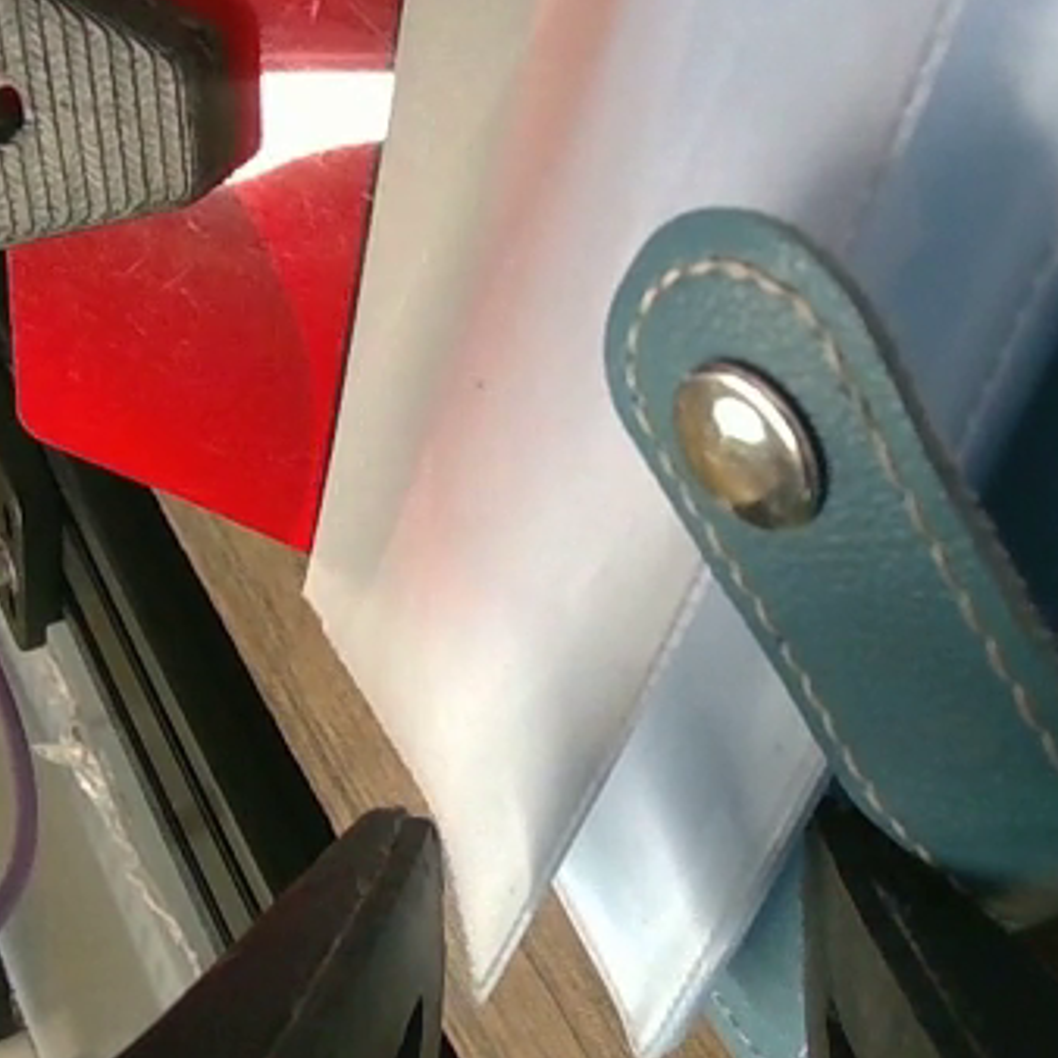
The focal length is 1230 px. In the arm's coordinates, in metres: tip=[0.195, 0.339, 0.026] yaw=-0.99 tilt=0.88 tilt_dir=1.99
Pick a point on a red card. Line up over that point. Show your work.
Red card: at (173, 251)
Going straight down, the gripper lands at: (643, 868)
Offset right in the picture ≈ -0.052 m
Offset up in the picture ≈ 0.043 m
Picture right, in the arm's axes = (cos(yaw), sin(yaw)) = (cos(-0.99), sin(-0.99)) = (0.549, -0.836)
Picture up, in the arm's axes = (-sin(yaw), cos(yaw)) = (0.836, 0.549)
Move = offset right × picture right + offset up × picture up = -0.052 × (0.549, -0.836) + 0.043 × (0.836, 0.549) = (0.007, 0.067) m
Goal = tip + move = (0.195, 0.339) + (0.007, 0.067) = (0.202, 0.406) m
Distance to move = √(0.007² + 0.067²) = 0.067 m
Lined up already (within 0.02 m)? 0.067 ≥ 0.02, so no
